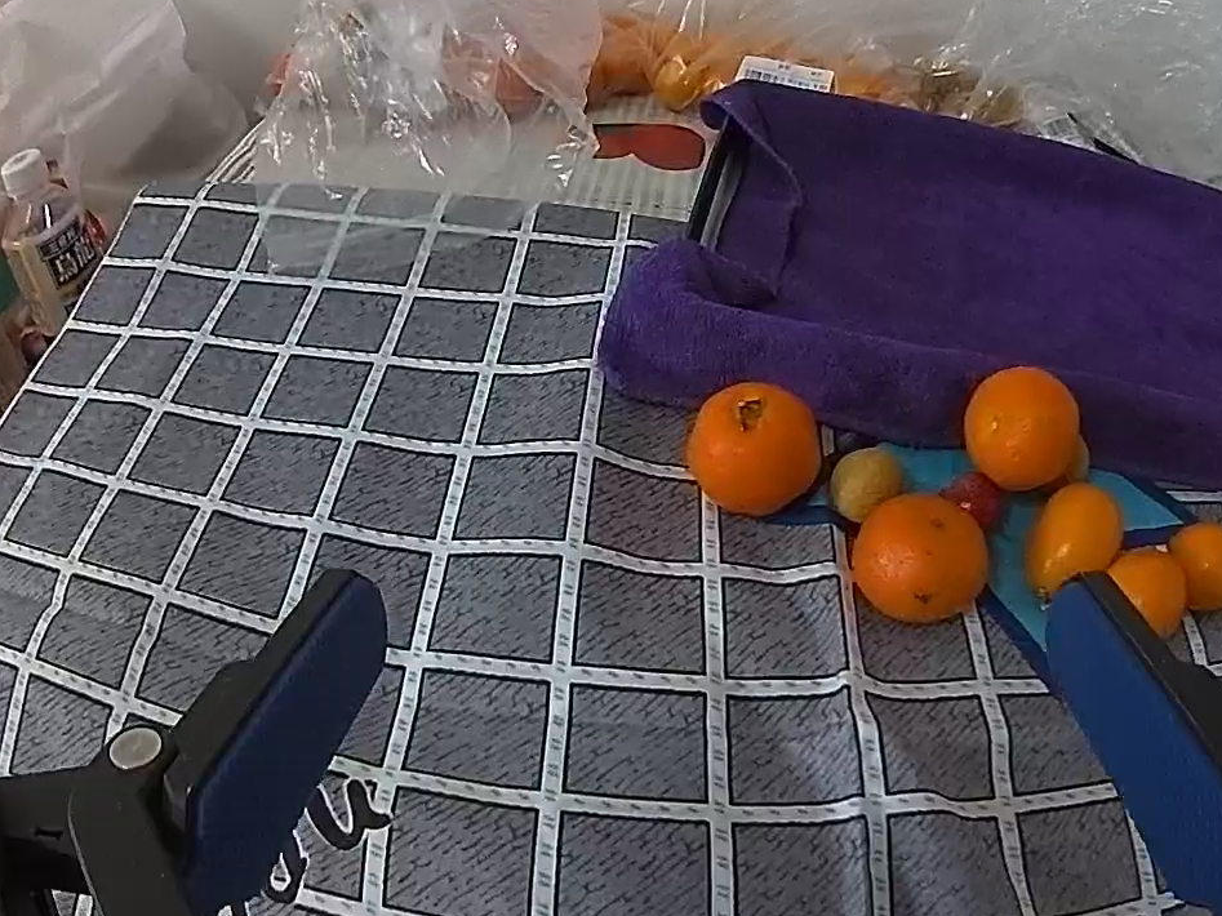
- Does the large orange at pixel x=749, y=453 exceed the width that fits between gripper fingers opened to 6 centimeters? Return JSON.
- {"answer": false}
- Is the purple towel at pixel x=893, y=254 at a smaller or larger distance from the camera than the large orange at pixel x=749, y=453? Say closer or farther. Return JSON.
- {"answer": "farther"}
- I need the image direction: is the large orange at pixel x=749, y=453 up or down from the purple towel at pixel x=893, y=254 in this shot? Return JSON.
- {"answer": "down"}
- Picture the camera frozen in place: which way must the purple towel at pixel x=893, y=254 move to reach the horizontal centre of the image? Return JSON.
- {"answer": "left"}
